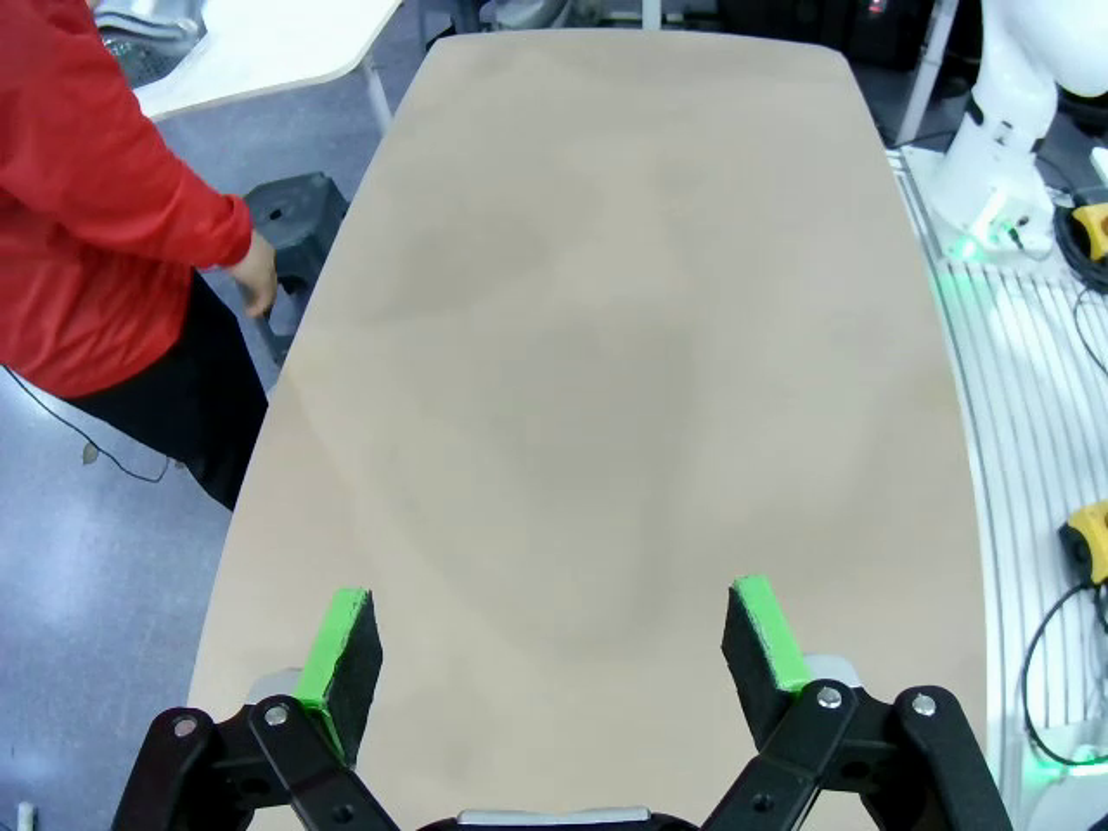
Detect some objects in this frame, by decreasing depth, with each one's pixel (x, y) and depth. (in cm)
- dark gray plastic stool: [300, 217]; 133.3 cm
- white table: [250, 47]; 91.6 cm
- white table: [1034, 402]; 60.3 cm

